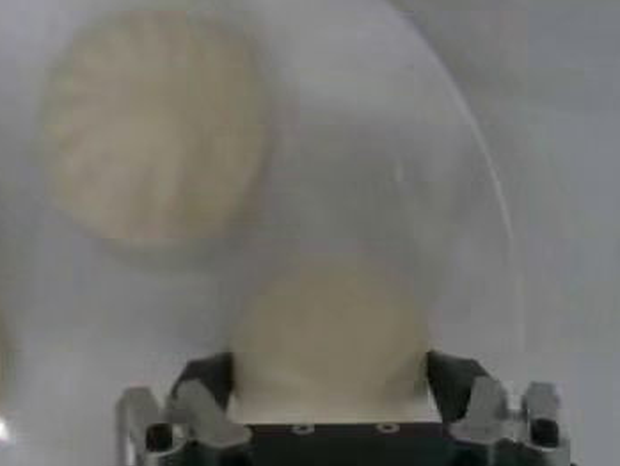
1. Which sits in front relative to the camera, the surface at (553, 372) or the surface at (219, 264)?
the surface at (219, 264)
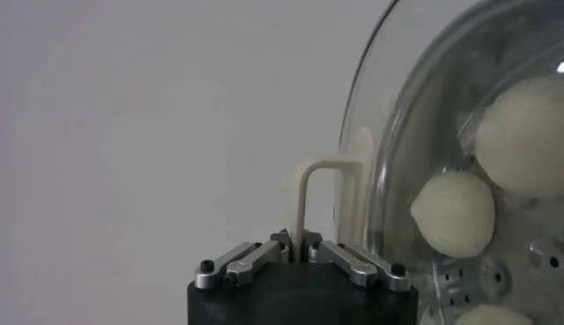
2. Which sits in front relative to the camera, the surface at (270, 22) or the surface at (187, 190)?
the surface at (270, 22)
